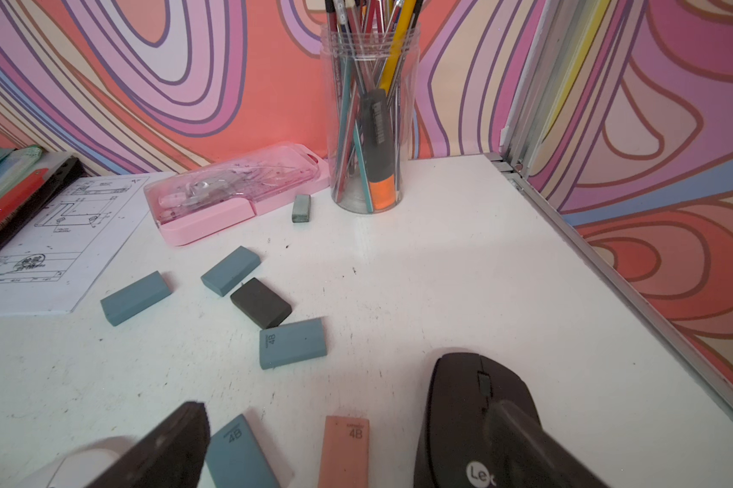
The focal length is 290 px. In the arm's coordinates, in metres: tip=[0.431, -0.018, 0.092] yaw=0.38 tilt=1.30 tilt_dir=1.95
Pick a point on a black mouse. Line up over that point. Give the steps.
Black mouse: at (466, 399)
Going straight down, the gripper lands at: (359, 485)
Gap right in the picture ≈ 0.059 m
Gap up in the picture ≈ 0.031 m
Picture right, in the arm's axes = (cos(yaw), sin(yaw)) = (cos(0.38), sin(0.38)) = (0.929, 0.371)
Picture up, in the arm's axes = (-sin(yaw), cos(yaw)) = (-0.371, 0.929)
Move = gap right × picture right + gap up × picture up = 0.059 × (0.929, 0.371) + 0.031 × (-0.371, 0.929) = (0.043, 0.051) m
New position = tip + move = (0.431, -0.018) + (0.043, 0.051) = (0.474, 0.033) m
Distance to move = √(0.043² + 0.051²) = 0.067 m
Already lined up (within 0.02 m)? 0.067 ≥ 0.02, so no
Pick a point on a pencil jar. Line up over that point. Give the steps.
Pencil jar: at (369, 133)
Going straight down, the gripper lands at: (359, 485)
Gap right in the picture ≈ 0.008 m
Gap up in the picture ≈ 0.243 m
Picture right, in the arm's axes = (cos(yaw), sin(yaw)) = (cos(0.38), sin(0.38)) = (0.929, 0.371)
Picture up, in the arm's axes = (-sin(yaw), cos(yaw)) = (-0.371, 0.929)
Move = gap right × picture right + gap up × picture up = 0.008 × (0.929, 0.371) + 0.243 × (-0.371, 0.929) = (-0.083, 0.229) m
New position = tip + move = (0.431, -0.018) + (-0.083, 0.229) = (0.348, 0.211) m
Distance to move = √((-0.083)² + 0.229²) = 0.244 m
Already lined up (within 0.02 m)? 0.244 ≥ 0.02, so no
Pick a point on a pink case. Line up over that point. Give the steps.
Pink case: at (231, 194)
Going straight down, the gripper lands at: (359, 485)
Gap right in the picture ≈ -0.144 m
Gap up in the picture ≈ 0.243 m
Picture right, in the arm's axes = (cos(yaw), sin(yaw)) = (cos(0.38), sin(0.38)) = (0.929, 0.371)
Picture up, in the arm's axes = (-sin(yaw), cos(yaw)) = (-0.371, 0.929)
Move = gap right × picture right + gap up × picture up = -0.144 × (0.929, 0.371) + 0.243 × (-0.371, 0.929) = (-0.224, 0.172) m
New position = tip + move = (0.431, -0.018) + (-0.224, 0.172) = (0.207, 0.154) m
Distance to move = √((-0.224)² + 0.172²) = 0.282 m
Already lined up (within 0.02 m)? 0.282 ≥ 0.02, so no
